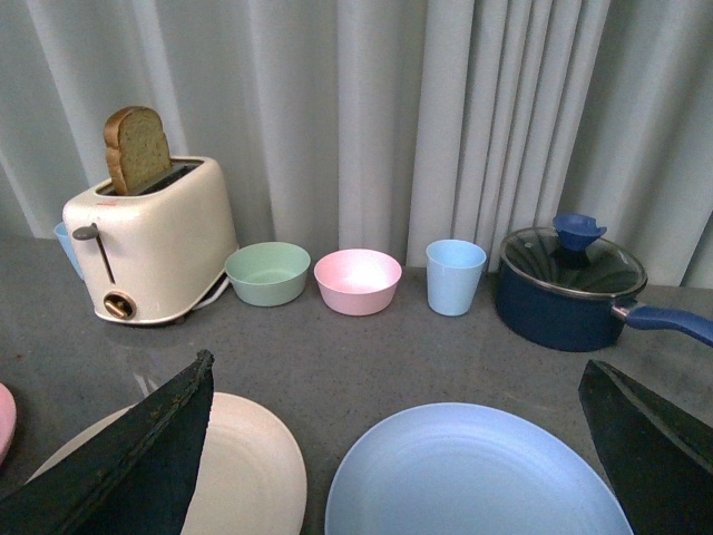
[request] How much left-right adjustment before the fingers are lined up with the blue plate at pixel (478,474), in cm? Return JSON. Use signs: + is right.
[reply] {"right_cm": 9.6}
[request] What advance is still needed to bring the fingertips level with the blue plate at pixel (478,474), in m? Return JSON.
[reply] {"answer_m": 0.167}
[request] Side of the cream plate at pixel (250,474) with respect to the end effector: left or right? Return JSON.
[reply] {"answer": "left"}
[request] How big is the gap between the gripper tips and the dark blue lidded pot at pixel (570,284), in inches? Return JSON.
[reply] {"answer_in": 17.6}
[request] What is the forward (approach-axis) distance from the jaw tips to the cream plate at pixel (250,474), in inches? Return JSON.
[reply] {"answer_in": 6.3}
